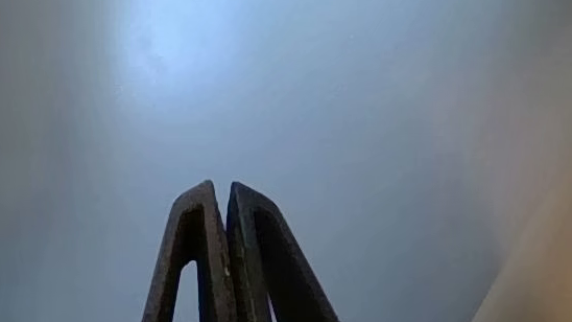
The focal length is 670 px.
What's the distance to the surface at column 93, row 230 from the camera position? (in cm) 64 centimeters
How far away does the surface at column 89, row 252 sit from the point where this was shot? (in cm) 66 centimeters
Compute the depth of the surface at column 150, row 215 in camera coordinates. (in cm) 65 centimeters
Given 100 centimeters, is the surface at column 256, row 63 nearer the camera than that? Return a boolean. true
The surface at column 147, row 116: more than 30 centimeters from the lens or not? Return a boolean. true
